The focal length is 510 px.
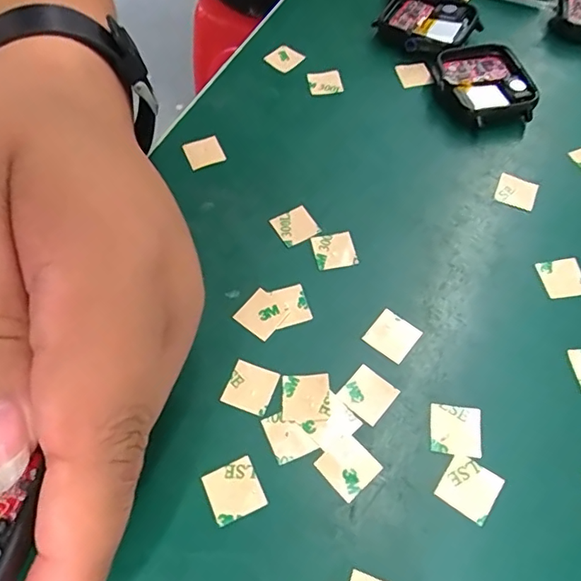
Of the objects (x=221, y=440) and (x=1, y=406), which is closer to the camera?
(x=1, y=406)

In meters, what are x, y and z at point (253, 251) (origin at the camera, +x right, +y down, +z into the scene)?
(-0.014, -0.015, 0.196)

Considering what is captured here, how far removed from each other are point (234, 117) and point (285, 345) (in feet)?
0.380

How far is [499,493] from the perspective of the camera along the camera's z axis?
0.150 metres

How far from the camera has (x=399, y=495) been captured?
0.151 m

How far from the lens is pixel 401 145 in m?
0.227

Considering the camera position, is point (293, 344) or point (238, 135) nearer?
point (293, 344)

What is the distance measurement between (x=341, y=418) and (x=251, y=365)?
3.4 cm

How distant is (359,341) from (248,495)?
0.062 m

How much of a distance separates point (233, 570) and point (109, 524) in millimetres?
53

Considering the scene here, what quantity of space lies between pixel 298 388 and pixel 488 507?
6.6cm

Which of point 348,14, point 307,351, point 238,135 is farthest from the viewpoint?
point 348,14

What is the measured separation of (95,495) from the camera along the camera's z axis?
10.2 cm

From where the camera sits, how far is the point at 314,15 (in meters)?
0.273

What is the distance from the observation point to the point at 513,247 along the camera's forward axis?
0.195 metres

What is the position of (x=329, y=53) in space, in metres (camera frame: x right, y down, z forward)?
(0.019, -0.118, 0.254)

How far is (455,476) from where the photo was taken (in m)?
0.153

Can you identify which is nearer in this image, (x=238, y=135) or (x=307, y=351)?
(x=307, y=351)

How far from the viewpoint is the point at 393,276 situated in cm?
18.9

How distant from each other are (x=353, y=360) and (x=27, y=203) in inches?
4.27

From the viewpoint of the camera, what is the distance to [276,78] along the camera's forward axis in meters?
0.248

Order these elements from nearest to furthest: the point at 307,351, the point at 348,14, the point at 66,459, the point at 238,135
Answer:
the point at 66,459
the point at 307,351
the point at 238,135
the point at 348,14

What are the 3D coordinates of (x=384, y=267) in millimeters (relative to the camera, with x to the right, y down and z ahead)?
(35, -9, 191)
